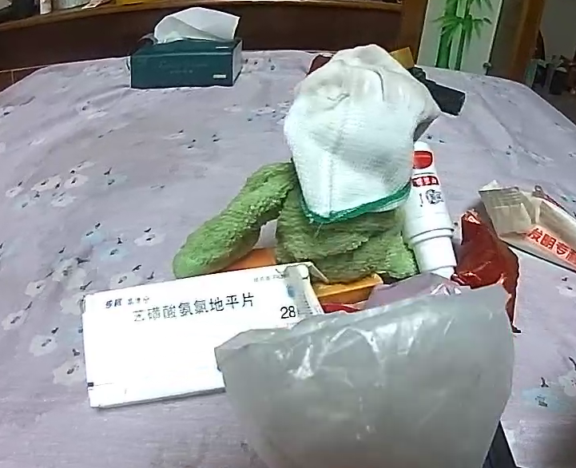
| viewer distance to the purple floral tablecloth near x=20, y=454 | 189 mm |
| the spot at pixel x=327, y=358 distance from the purple floral tablecloth near x=20, y=454 | 197 mm |
| range to the spot at pixel x=327, y=358 | 69 mm |
| distance camera to the white medicine box near x=164, y=350 | 213 mm |
